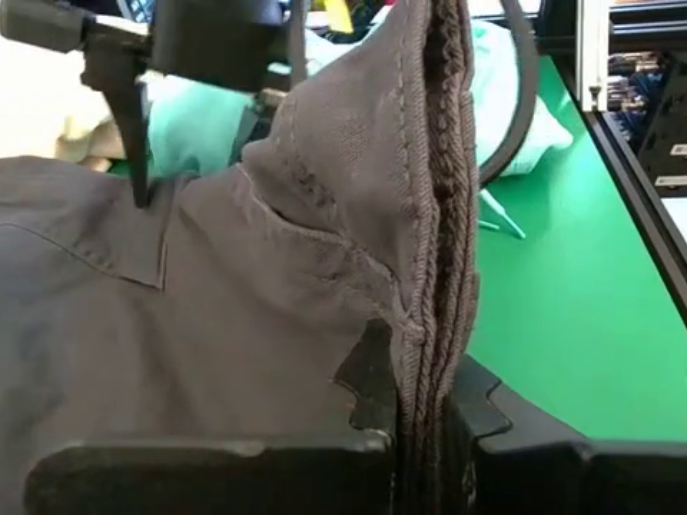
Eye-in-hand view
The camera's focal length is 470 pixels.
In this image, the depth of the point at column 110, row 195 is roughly 31 cm.
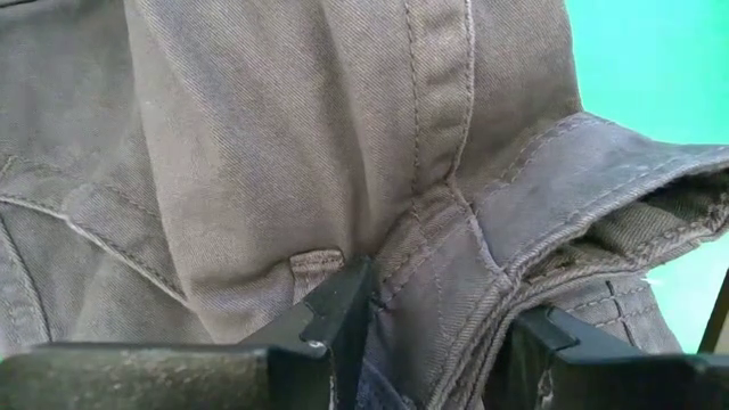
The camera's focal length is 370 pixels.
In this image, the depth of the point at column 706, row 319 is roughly 14 cm.
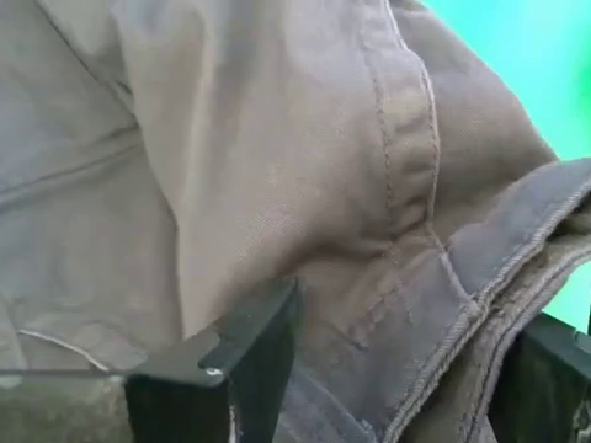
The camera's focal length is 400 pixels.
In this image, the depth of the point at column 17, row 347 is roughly 19 cm.
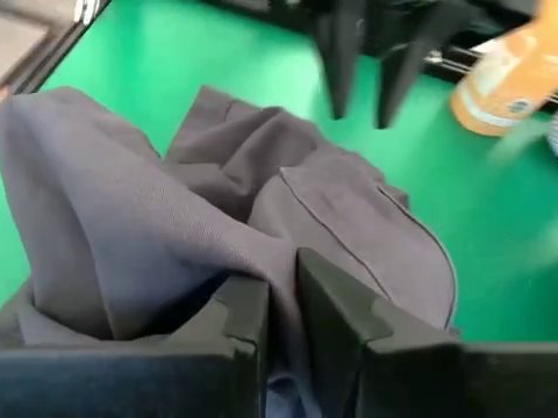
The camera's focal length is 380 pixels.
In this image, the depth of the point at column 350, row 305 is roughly 7 cm.
